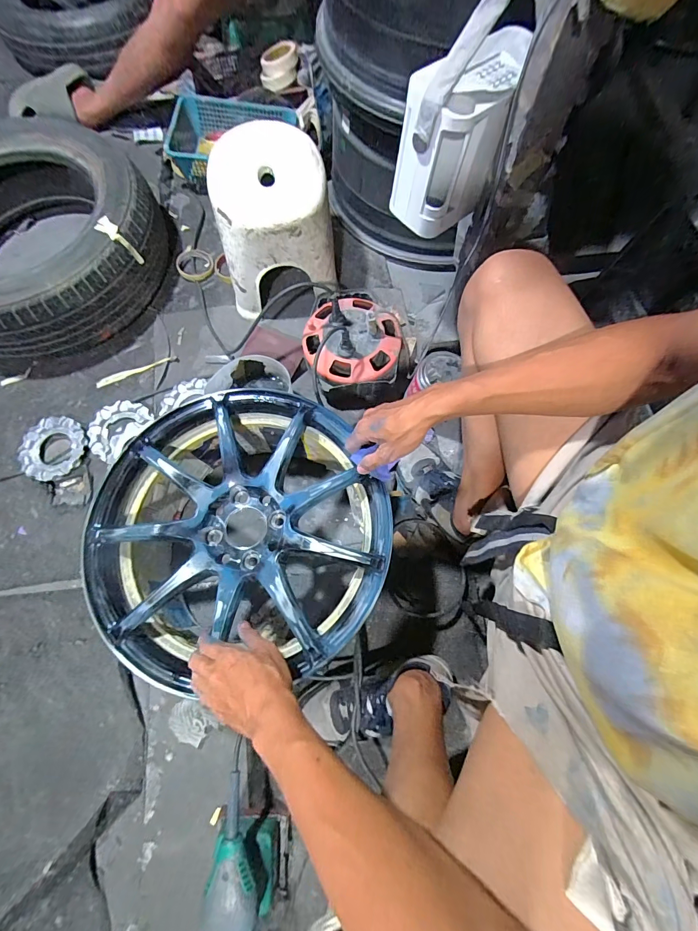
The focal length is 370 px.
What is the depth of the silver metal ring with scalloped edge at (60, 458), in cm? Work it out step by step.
Endpoints: (17, 449), (87, 448)
Real size ~ 14.5 cm
Apparent size = sqrt((87 - 17)**2 + (449 - 448)**2) = 70 px
Distance from the camera = focal length * real size / apparent size = 370 * 14.5 / 70 = 76.6 cm
